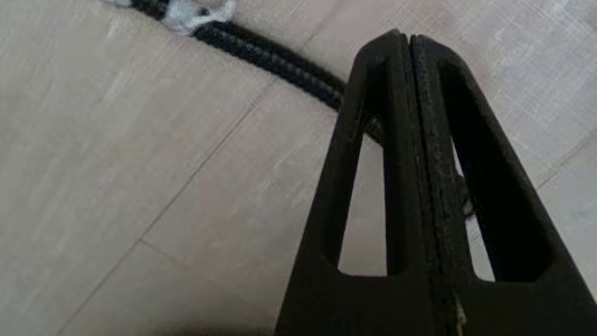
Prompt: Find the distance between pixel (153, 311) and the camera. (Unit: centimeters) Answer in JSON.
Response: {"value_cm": 64.5}

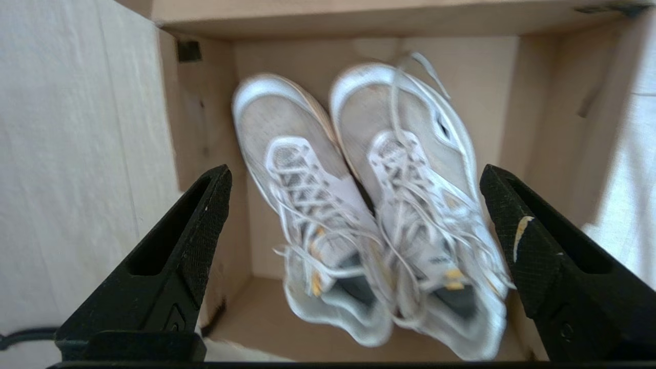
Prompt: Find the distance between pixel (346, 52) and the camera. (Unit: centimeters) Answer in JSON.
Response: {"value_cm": 33.4}

